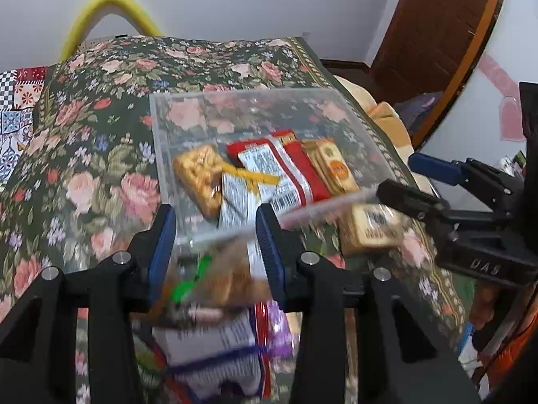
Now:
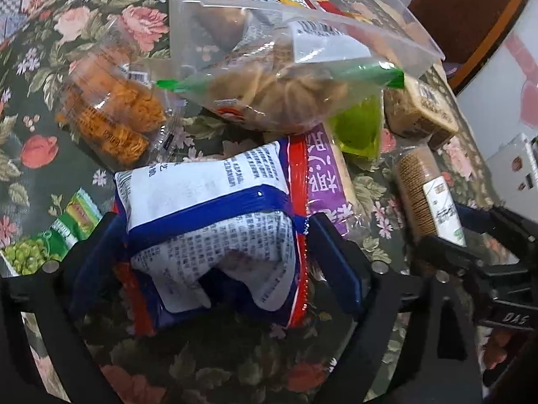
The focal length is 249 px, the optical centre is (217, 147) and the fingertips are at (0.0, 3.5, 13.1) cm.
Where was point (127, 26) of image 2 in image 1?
[128, 199]
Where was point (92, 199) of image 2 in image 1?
[139, 339]
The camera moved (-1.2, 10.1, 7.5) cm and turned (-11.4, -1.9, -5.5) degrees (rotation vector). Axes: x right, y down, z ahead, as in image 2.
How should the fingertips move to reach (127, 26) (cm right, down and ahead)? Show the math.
Match in image 1: (128, 199)
Lens distortion: too large to triangulate
Depth by eye ≈ 18.9 cm
Right of the camera ≈ -7.9 cm
Down from the camera ≈ -10.6 cm
From the fingertips = (right, down, depth) − fingertips = (-7.9, -10.6, 18.9) − (0.0, 3.5, 13.1) = (-7.9, -14.1, 5.8) cm
Between the fingers? no
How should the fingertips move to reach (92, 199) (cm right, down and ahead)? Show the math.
Match in image 1: (139, 339)
Lens distortion: too large to triangulate
Depth by eye ≈ 13.0 cm
Right of the camera ≈ -7.3 cm
Down from the camera ≈ 3.1 cm
From the fingertips = (right, down, depth) − fingertips = (-7.3, 3.1, 13.0) − (0.0, 3.5, 13.1) = (-7.3, -0.4, -0.1) cm
Between the fingers? no
